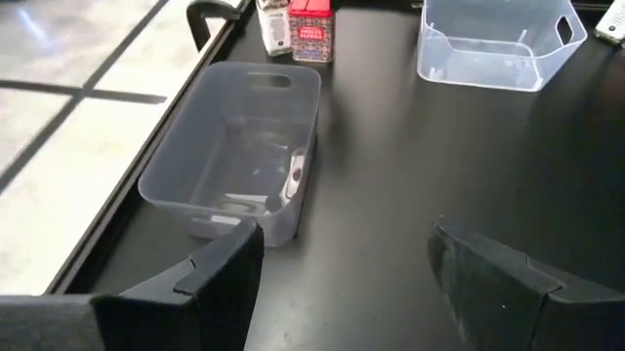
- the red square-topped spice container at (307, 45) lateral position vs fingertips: Left by 25 mm
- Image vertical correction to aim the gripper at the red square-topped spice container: Up
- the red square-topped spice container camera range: 496 mm
